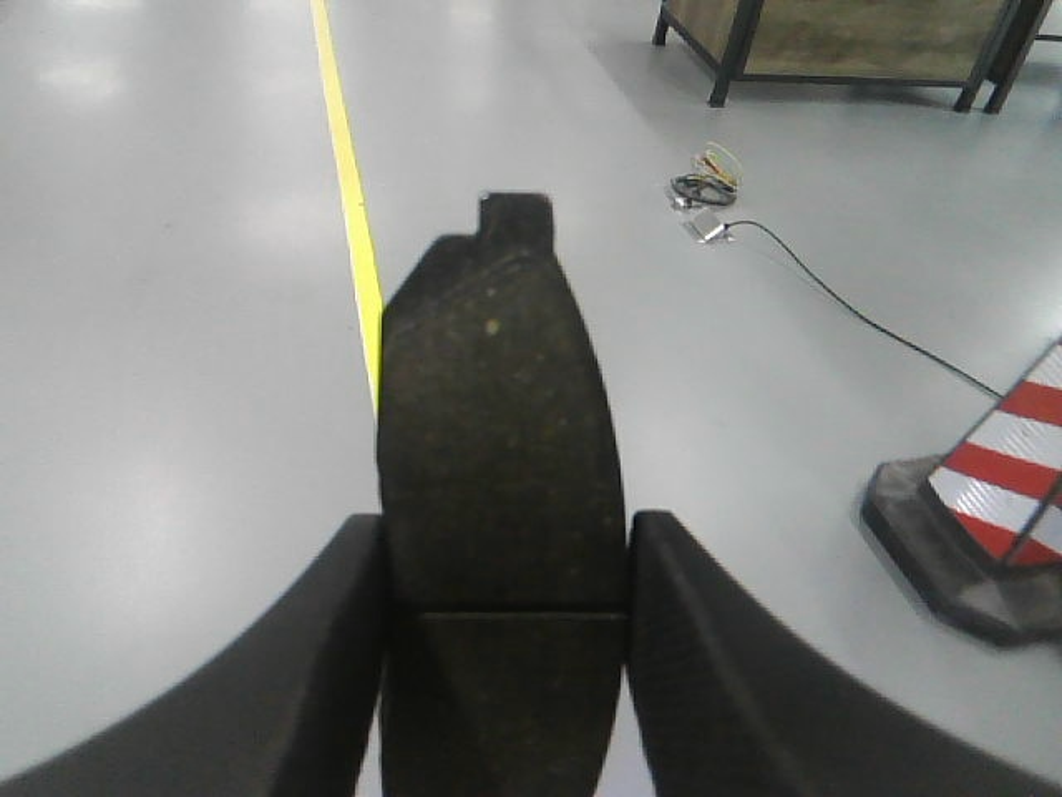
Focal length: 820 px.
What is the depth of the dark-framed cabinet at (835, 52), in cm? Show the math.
Real size ≈ 114.0 cm
Edge pixels: (697, 52), (994, 52)
Apparent size = 994 - 697 = 297 px
Depth = focal length · real size / apparent size = 820 · 114.0 / 297 = 314.7 cm
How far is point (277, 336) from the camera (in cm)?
173.4
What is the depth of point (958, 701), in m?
1.253
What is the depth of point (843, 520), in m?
1.520
